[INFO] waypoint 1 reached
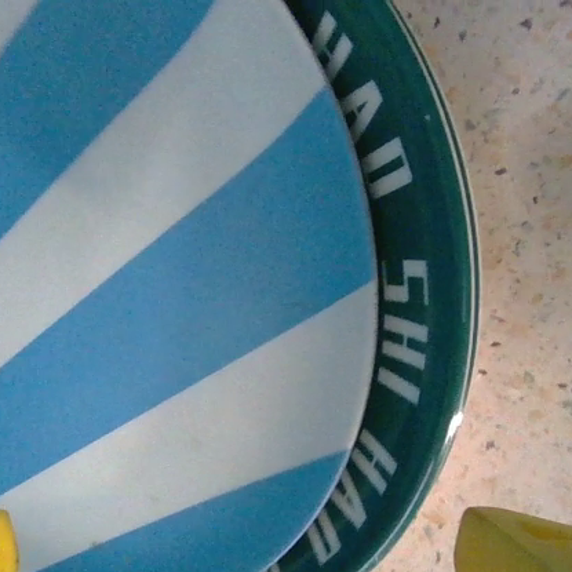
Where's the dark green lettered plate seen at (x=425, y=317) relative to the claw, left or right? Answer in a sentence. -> Relative to the gripper, the dark green lettered plate seen at (x=425, y=317) is on the right.
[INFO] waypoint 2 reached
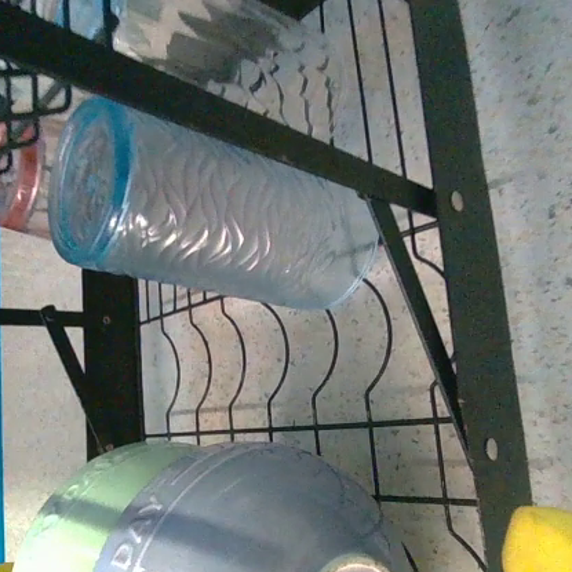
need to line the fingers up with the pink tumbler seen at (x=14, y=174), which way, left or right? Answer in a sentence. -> To center on the pink tumbler seen at (x=14, y=174), the arm must translate left.
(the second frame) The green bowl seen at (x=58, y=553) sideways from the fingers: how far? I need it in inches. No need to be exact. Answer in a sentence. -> Measured sideways from the fingers, the position of the green bowl seen at (x=58, y=553) is 3 in left.
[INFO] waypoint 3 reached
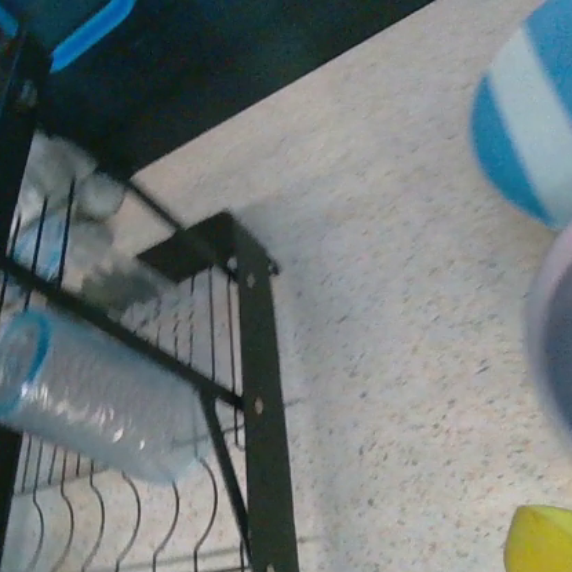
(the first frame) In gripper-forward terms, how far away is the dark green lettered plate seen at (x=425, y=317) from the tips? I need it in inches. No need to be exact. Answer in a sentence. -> The remaining forward travel before the fingers are even with the dark green lettered plate seen at (x=425, y=317) is 1 in.
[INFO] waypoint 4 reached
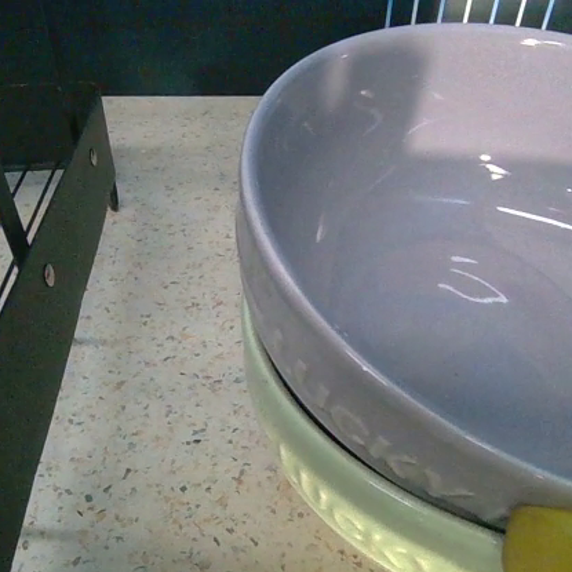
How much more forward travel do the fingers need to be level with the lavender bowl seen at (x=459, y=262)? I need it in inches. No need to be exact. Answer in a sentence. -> The along-axis distance from the fingertips to the lavender bowl seen at (x=459, y=262) works out to 4 in.
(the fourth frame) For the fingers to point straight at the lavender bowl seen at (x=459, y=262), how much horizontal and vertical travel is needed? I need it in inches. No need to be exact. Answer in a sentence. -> For the TCP to aim directly at the lavender bowl seen at (x=459, y=262), the required in-plane correction is 3 in right and 1 in up.
